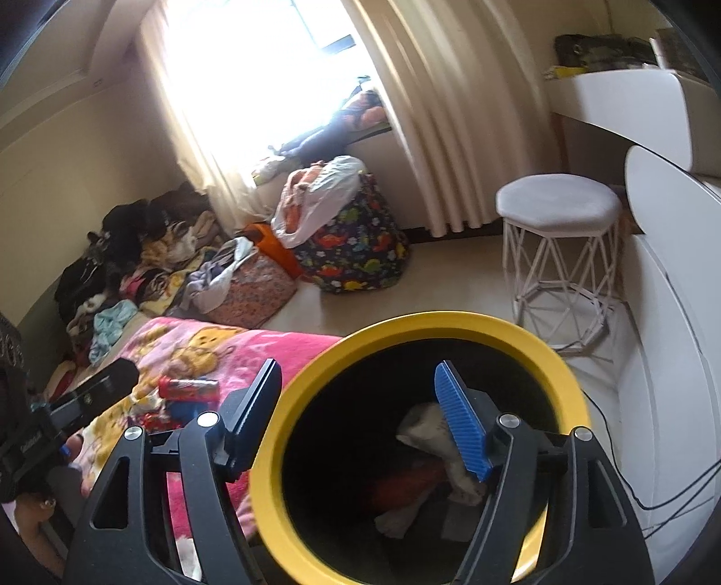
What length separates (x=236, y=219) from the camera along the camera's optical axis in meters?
1.686

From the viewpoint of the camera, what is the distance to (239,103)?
1.546m

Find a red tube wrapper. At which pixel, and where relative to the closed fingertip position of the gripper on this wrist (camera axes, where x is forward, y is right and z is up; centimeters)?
[189, 387], offset (18.0, -23.2, -8.8)

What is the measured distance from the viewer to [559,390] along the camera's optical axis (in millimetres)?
156

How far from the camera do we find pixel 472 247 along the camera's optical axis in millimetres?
1264

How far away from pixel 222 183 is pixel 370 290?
1.187 metres

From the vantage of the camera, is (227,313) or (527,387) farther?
(227,313)

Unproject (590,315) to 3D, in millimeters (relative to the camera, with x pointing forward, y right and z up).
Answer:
(689, 780, -68)

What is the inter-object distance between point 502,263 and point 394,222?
55.4 cm

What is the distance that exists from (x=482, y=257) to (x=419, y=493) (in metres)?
1.102

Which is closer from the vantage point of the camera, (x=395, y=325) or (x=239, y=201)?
(x=395, y=325)

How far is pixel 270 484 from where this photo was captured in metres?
0.180

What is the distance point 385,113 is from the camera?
1.097 m

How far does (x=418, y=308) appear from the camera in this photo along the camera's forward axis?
1106 mm

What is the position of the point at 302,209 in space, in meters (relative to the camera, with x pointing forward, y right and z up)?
(1.117, -0.240, 0.361)

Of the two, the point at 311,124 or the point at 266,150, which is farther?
the point at 266,150

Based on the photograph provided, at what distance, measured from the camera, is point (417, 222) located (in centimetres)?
137.4

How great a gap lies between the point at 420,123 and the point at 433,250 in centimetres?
64.9
